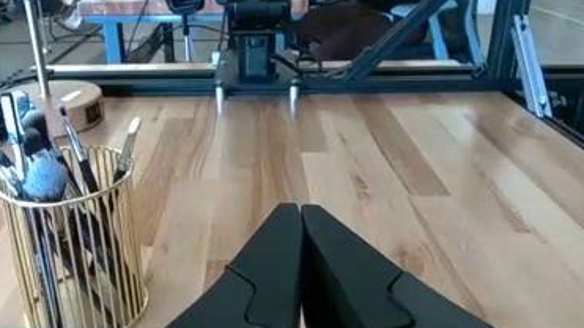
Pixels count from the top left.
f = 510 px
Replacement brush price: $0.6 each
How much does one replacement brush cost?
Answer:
$0.6
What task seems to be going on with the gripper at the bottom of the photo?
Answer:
No clear task is going on yet, as the gripper is over the table and doesn't appear to be holding anything.
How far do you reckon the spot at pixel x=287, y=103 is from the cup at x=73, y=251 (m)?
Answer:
Approximately 0.471 m
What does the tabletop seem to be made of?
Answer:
The tabletop seems to be made of wood.
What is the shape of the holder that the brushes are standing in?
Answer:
Round, like a cylinder
